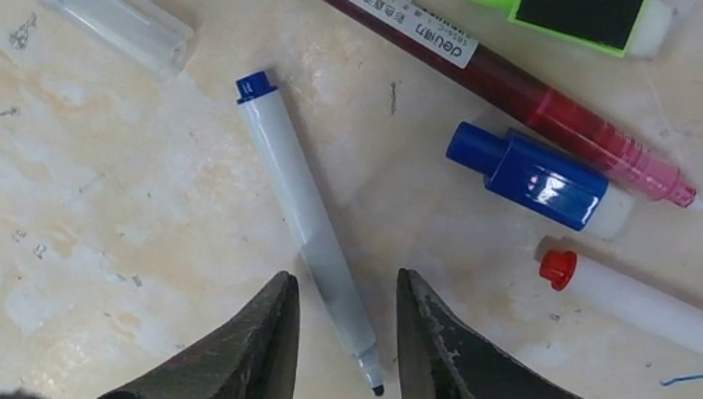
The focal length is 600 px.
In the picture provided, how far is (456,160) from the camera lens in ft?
0.43

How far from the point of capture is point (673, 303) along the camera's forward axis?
135 millimetres

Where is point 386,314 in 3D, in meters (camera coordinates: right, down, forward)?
(0.009, 0.030, 0.154)

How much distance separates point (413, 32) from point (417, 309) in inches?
2.20

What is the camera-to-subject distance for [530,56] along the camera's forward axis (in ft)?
0.42

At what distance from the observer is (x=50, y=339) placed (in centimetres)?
17.4

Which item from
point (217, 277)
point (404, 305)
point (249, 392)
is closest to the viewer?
point (249, 392)

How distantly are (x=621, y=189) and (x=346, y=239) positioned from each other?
0.211 ft

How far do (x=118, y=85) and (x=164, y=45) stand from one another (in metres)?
0.02

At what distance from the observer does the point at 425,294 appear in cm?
12.4

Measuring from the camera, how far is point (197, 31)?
139 millimetres

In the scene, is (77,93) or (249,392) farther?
(77,93)

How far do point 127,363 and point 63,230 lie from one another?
1.66 inches

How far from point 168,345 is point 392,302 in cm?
6.5

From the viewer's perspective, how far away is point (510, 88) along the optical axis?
0.12 metres

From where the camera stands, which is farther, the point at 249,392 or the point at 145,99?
the point at 145,99

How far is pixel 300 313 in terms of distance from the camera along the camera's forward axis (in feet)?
0.52

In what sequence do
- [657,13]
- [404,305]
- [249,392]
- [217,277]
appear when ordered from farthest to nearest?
[217,277] > [404,305] > [657,13] > [249,392]

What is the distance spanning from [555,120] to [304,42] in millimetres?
57

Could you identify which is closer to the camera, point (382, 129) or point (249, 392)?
point (249, 392)

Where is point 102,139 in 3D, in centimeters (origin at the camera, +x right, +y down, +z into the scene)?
(-6.2, -1.5, 15.1)

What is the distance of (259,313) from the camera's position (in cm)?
11.2

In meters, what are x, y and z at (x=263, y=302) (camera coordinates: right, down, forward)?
(-0.017, 0.020, 0.119)
